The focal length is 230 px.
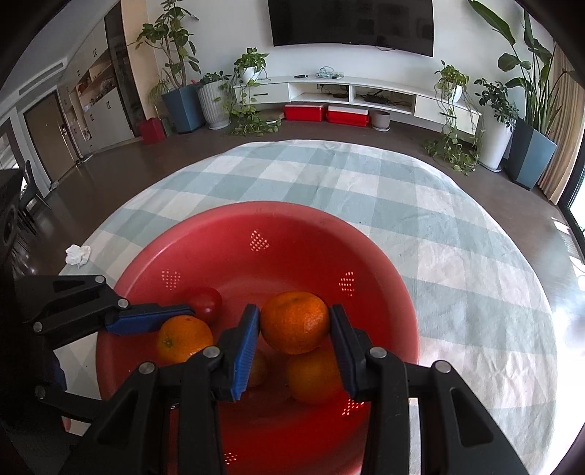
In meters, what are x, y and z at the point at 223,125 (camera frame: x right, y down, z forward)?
(-0.699, -1.294, 1.906)

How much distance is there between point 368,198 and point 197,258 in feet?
0.65

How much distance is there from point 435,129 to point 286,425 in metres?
2.29

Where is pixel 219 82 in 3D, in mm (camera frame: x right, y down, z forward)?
(-684, -1594, 1547)

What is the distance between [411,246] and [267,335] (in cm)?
16.8

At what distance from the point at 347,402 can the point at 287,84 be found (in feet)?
6.50

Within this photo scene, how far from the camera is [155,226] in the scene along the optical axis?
9.93 inches

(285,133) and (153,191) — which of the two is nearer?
(153,191)

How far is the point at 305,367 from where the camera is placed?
4.44 inches

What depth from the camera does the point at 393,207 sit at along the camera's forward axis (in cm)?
24.1

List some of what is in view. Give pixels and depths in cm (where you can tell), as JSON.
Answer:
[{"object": "crumpled white tissue", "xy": [77, 254]}, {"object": "checked tablecloth", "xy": [402, 204], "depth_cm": 24.3}, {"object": "red tomato", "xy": [205, 302], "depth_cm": 15.2}]

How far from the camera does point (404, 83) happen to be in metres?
1.32

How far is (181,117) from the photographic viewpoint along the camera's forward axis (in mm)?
1860

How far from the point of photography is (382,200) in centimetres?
25.0

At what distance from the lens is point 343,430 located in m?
0.08

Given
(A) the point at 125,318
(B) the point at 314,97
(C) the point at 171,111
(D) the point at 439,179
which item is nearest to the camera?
(A) the point at 125,318

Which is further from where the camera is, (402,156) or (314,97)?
(314,97)

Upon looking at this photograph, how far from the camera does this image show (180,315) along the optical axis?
0.12 m
